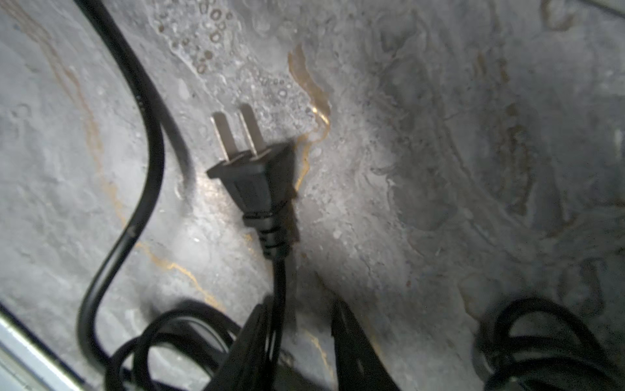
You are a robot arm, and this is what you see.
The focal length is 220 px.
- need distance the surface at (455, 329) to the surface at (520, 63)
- 10.3 centimeters.
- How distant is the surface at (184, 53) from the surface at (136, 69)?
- 1.9 centimeters.
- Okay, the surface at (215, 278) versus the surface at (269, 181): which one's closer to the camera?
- The surface at (269, 181).
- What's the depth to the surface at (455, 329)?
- 9.6 centimeters.
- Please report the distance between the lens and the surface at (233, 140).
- 8.7 centimeters.
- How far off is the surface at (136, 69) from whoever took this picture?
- 8.3 centimeters.
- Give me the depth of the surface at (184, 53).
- 8.3 centimeters.
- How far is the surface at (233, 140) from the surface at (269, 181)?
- 2.8 centimeters.
